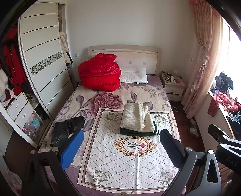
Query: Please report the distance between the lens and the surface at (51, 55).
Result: Maybe 1.14 m.
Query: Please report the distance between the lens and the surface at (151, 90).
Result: Maybe 1.32 m.
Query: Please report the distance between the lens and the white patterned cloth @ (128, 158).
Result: Maybe 0.63 m.
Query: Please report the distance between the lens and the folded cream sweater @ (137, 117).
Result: Maybe 0.76 m.
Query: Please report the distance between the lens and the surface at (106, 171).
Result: Maybe 0.55 m.
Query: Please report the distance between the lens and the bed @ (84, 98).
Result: Maybe 1.20 m.
